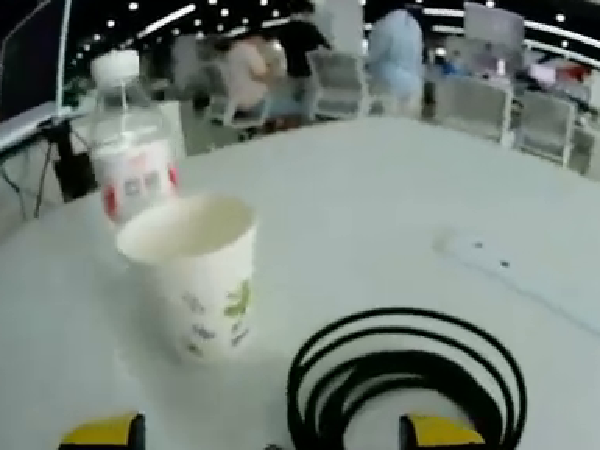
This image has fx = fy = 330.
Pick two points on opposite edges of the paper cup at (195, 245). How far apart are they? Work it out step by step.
Physical size ≈ 8.8 cm
Endpoints: (166, 199), (247, 329)
Apparent size = √((247 − 166)² + (329 − 199)²) = 153 px
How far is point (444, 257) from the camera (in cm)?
25.4
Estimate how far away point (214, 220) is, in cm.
18.2
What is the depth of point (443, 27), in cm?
337.3
